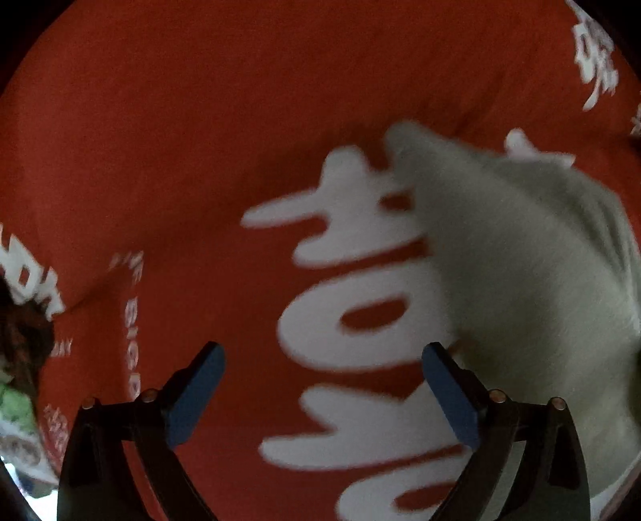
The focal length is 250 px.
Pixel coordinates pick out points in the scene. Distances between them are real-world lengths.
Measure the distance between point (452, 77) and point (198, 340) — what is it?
0.958ft

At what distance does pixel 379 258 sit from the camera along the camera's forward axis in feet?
0.583

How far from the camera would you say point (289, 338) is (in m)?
0.174

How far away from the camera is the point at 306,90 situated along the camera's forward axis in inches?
4.93

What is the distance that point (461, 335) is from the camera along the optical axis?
0.141 m

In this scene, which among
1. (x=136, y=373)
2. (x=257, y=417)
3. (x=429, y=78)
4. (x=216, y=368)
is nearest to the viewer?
(x=216, y=368)

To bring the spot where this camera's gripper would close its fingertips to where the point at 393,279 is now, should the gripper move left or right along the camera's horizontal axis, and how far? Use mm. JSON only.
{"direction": "right", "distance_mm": 50}

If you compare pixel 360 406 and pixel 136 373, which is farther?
pixel 136 373

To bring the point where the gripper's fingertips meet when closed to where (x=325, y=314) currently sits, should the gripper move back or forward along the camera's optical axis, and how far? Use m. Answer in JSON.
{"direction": "forward", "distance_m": 0.043}

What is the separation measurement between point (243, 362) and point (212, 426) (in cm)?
6.9

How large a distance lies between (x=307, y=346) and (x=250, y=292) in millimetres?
65

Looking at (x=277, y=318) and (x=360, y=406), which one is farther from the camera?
(x=277, y=318)

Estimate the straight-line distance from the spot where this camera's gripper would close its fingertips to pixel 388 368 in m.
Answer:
0.056

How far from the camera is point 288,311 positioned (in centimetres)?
18.1

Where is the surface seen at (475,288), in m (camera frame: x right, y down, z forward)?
(0.104, 0.011, 0.146)

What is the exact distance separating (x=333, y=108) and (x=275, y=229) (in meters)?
0.110

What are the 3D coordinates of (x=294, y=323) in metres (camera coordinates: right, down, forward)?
(-0.020, 0.036, 0.177)

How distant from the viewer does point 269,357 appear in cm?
17.3

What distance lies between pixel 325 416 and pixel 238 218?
0.185 meters

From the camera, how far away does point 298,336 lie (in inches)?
6.82

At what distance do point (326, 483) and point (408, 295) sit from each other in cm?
15.0

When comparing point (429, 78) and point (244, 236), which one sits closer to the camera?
point (429, 78)

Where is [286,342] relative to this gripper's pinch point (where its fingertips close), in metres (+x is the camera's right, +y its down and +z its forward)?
(-0.025, 0.015, 0.043)

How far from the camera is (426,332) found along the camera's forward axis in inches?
5.98

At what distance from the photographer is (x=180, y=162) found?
14.7cm

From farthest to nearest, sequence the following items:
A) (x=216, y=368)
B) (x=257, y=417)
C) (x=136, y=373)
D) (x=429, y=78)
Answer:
(x=136, y=373) > (x=257, y=417) > (x=429, y=78) > (x=216, y=368)

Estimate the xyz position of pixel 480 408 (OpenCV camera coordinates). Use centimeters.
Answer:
(5.3, 4.5, 6.2)
